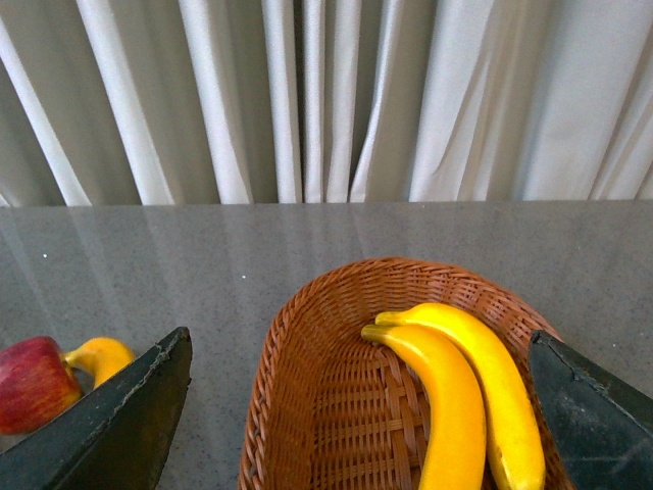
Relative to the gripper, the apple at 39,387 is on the left.
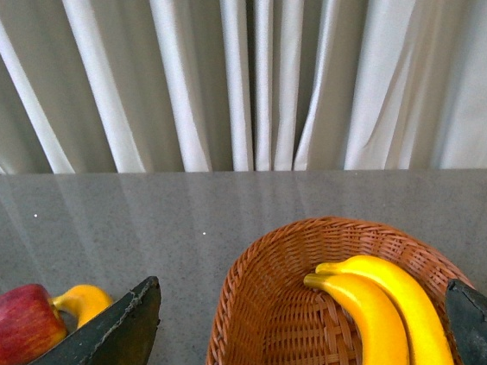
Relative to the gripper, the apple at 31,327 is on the left.
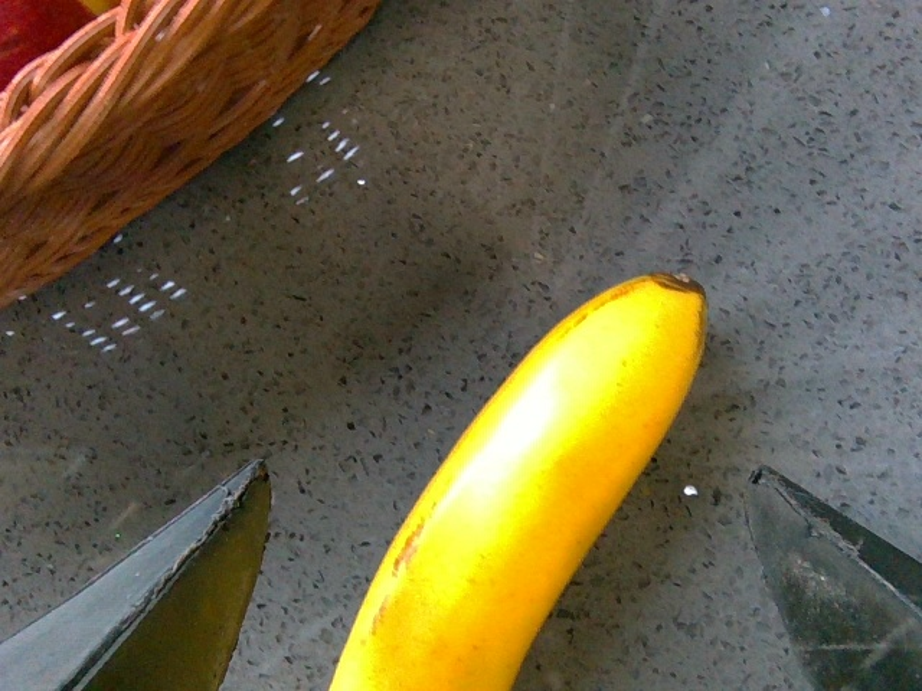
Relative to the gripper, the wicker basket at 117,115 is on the left.
